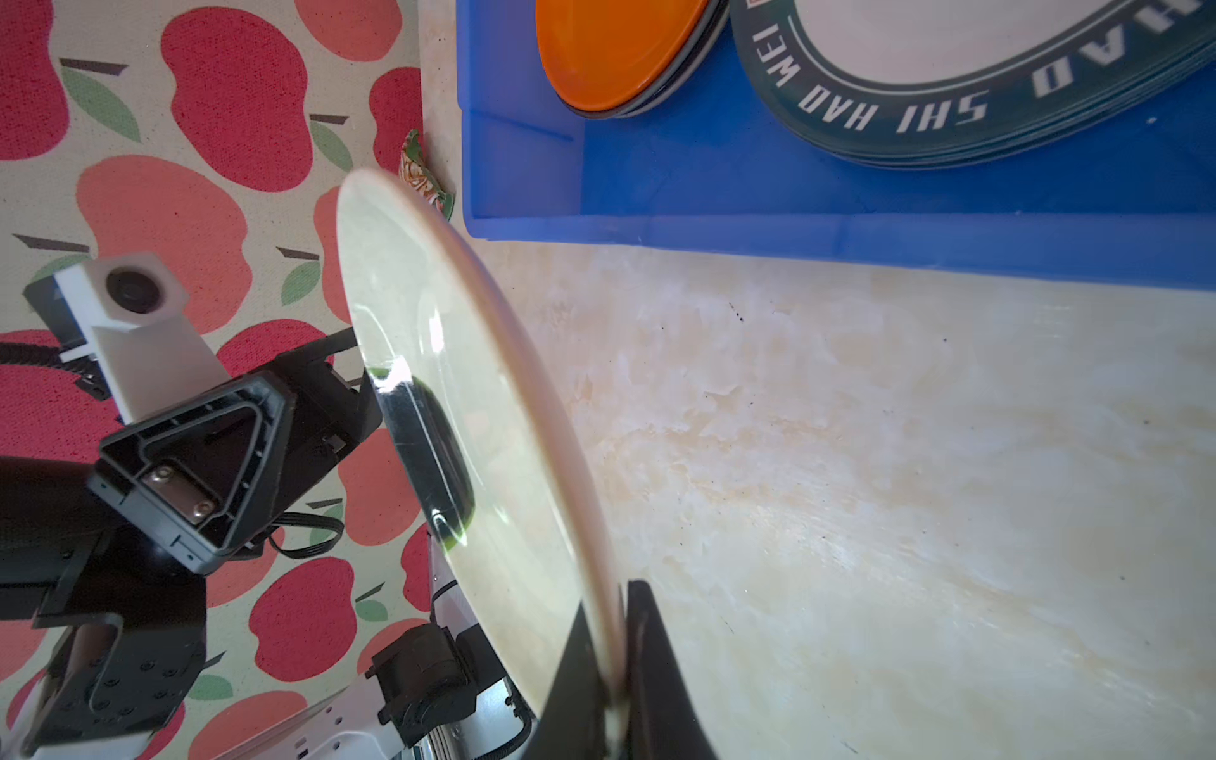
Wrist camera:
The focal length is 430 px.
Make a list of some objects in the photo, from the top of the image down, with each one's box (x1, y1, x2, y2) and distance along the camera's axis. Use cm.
blue plastic bin: [457, 0, 1216, 289], 27.9 cm
orange plate: [536, 0, 709, 112], 26.5 cm
dark green rimmed plate: [731, 0, 1216, 168], 15.8 cm

